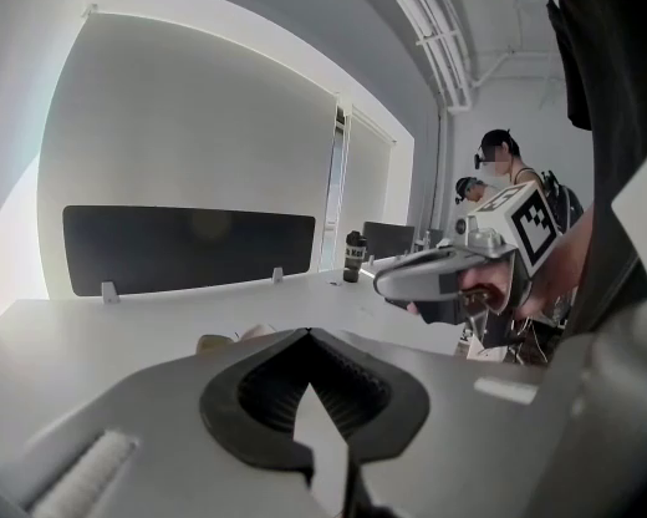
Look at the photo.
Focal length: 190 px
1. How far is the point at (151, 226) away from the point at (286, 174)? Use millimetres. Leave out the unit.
638
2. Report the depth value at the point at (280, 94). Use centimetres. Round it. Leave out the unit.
68
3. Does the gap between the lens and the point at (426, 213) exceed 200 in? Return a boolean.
false
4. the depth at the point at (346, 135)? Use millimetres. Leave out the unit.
1118
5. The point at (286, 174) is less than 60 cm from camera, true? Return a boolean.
false
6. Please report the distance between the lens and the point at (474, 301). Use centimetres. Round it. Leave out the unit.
16
